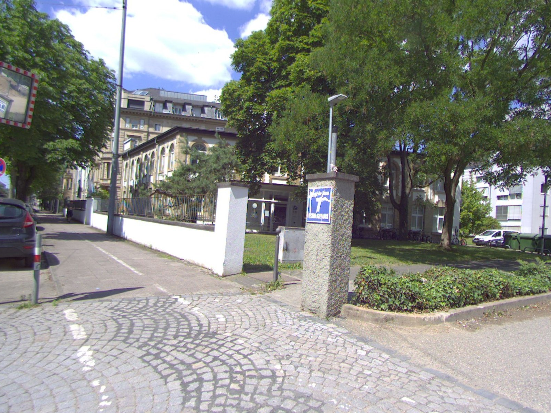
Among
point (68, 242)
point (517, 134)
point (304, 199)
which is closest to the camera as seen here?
point (304, 199)

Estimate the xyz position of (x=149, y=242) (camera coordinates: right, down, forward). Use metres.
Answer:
(-4.19, 1.15, 11.38)

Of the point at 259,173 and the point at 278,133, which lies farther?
the point at 259,173

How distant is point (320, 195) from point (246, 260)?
14.0 ft

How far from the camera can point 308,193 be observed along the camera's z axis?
5.02 meters

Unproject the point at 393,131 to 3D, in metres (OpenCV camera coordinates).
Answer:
(3.57, -2.17, 10.23)

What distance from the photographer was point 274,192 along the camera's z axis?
29.5 m

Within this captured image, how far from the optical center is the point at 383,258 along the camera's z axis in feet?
36.2

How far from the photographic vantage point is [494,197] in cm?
5453

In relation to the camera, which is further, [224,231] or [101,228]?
[101,228]

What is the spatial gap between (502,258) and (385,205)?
1716 cm

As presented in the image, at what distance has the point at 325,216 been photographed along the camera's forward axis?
4698mm

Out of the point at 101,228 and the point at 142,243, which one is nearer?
the point at 142,243

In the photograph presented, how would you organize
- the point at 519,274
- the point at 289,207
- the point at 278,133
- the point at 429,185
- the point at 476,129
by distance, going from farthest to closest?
the point at 429,185 > the point at 289,207 > the point at 278,133 > the point at 476,129 > the point at 519,274

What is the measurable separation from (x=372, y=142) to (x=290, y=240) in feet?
14.5

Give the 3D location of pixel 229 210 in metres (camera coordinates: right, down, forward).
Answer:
(-0.97, 0.07, 7.15)

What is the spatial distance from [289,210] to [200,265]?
62.6 ft

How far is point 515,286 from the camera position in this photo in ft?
21.3

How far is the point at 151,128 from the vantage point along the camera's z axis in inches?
2101

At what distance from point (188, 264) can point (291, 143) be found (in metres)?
8.18

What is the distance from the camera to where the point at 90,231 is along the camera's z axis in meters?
16.3

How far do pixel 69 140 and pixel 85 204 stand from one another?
4390 mm

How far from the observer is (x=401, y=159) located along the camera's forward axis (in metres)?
25.1
